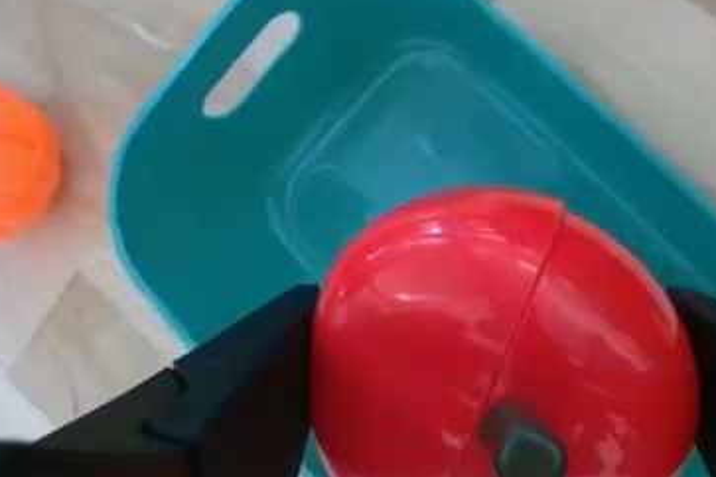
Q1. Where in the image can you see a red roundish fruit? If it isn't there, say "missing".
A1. x=501, y=367

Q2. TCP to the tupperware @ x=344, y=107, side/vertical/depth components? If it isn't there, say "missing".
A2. 4.1cm to the left, 2.0cm up and 9.0cm forward.

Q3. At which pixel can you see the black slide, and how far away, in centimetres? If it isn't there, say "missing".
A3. missing

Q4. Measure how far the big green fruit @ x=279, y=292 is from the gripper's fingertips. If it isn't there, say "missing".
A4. missing

